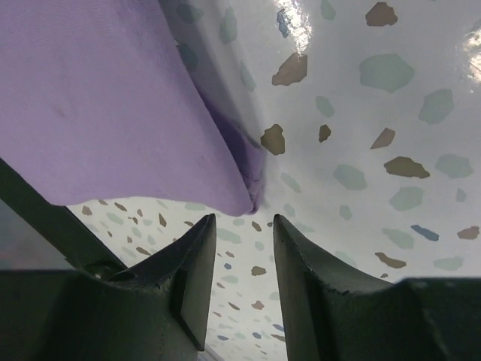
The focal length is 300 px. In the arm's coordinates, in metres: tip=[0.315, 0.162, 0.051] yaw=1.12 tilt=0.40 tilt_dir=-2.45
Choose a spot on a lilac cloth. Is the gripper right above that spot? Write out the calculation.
Lilac cloth: pixel (107, 119)
Going straight down, the gripper lands at: (270, 170)
Gap right in the image ≈ -0.098 m
Gap up in the image ≈ 0.024 m
Image right, in the arm's axes = (cos(yaw), sin(yaw)) = (cos(1.12), sin(1.12)) = (0.436, 0.900)
Image up, in the arm's axes = (-sin(yaw), cos(yaw)) = (-0.900, 0.436)
Move = gap right × image right + gap up × image up = -0.098 × (0.436, 0.900) + 0.024 × (-0.900, 0.436) = (-0.064, -0.078) m
New position = tip + move = (0.315, 0.162) + (-0.064, -0.078) = (0.251, 0.084) m
Length of the move = √((-0.064)² + (-0.078)²) = 0.101 m
Lined up (within 0.02 m)? 0.101 ≥ 0.02, so no
